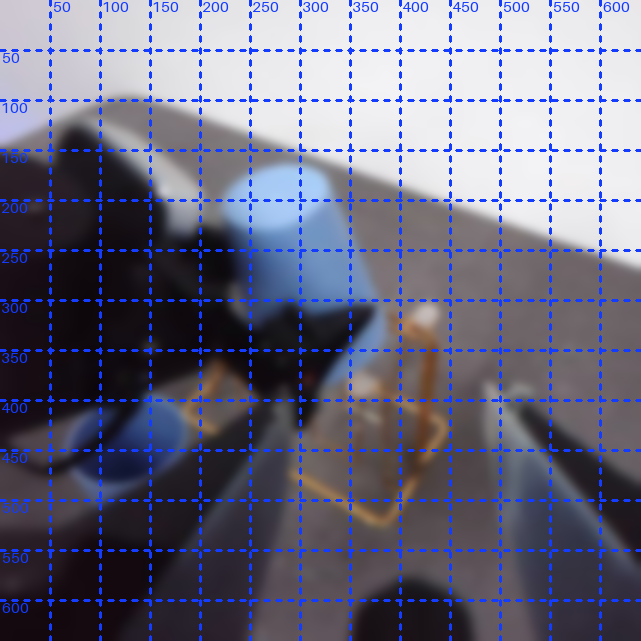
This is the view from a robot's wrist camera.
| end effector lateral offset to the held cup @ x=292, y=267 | left 5.2 cm |
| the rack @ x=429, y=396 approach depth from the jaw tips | 37.4 cm |
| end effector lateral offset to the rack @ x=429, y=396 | right 2.1 cm |
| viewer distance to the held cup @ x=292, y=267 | 32.1 cm |
